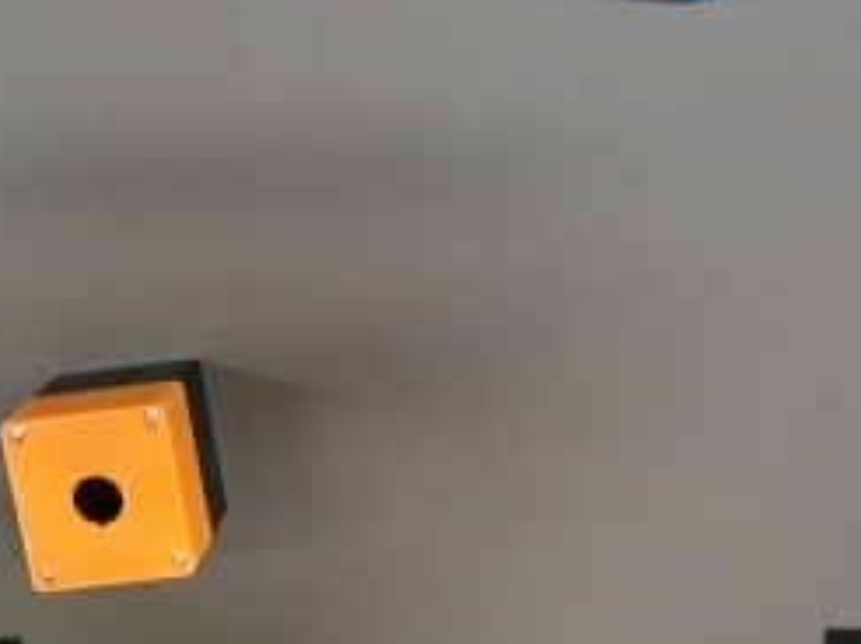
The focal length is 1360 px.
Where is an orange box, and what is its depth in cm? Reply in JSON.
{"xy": [113, 463], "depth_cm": 57.4}
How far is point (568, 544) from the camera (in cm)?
64.3
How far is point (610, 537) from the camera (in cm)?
64.2
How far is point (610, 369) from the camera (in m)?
0.627
